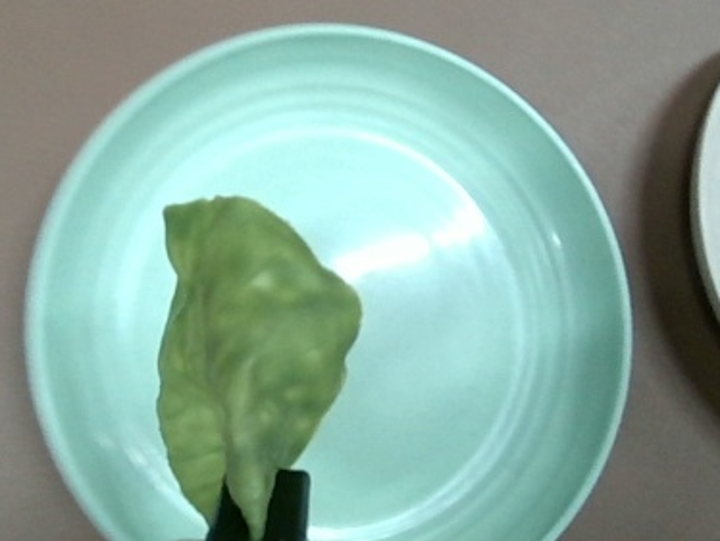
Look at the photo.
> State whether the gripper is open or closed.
Closed around a leaf's stem
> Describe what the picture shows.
A gripper with dark fingers holds a green leaf by its stem over a mint-green plate on a brownish-grey surface, with the edge of a pale round object at the right.
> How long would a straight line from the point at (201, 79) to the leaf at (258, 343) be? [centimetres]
13.2
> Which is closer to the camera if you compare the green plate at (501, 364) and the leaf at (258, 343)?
leaf
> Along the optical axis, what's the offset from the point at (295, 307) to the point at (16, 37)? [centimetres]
10.5
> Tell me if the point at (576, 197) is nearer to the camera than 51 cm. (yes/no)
yes
